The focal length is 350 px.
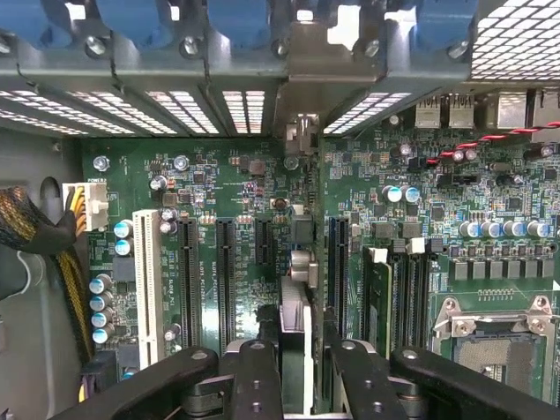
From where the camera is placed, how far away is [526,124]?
0.557 feet

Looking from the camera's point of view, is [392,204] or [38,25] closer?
[38,25]

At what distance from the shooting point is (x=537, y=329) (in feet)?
0.655

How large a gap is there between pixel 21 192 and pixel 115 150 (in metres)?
0.065

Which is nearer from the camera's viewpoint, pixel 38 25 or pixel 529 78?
pixel 38 25

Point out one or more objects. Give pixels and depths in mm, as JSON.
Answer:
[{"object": "gpu", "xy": [297, 302], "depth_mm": 135}, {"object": "motherboard", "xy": [218, 183], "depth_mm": 187}, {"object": "empty processor socket", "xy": [496, 347], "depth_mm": 203}]

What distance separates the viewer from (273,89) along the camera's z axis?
93mm

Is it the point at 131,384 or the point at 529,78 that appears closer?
the point at 131,384

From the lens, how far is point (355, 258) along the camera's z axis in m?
0.195

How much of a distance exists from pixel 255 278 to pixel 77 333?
0.098 meters

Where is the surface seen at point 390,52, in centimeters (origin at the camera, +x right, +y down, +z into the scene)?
(2.5, -3.6, 8.0)

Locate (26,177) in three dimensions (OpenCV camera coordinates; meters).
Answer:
(-0.109, -0.014, 0.148)

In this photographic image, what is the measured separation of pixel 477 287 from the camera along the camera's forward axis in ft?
0.658

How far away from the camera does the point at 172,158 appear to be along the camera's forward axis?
0.185 metres

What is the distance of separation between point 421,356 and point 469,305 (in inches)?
4.74

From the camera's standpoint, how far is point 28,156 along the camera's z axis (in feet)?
0.489

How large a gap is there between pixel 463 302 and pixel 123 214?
198 mm

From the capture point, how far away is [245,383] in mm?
85
